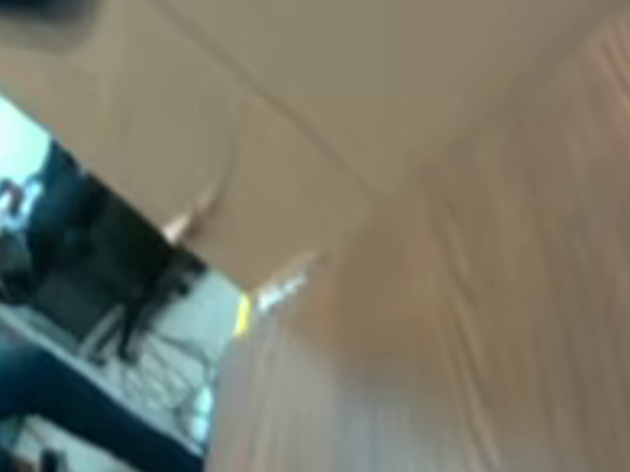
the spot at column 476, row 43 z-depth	829mm
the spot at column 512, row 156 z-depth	772mm
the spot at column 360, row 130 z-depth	858mm
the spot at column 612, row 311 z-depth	574mm
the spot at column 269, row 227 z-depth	897mm
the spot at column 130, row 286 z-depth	3281mm
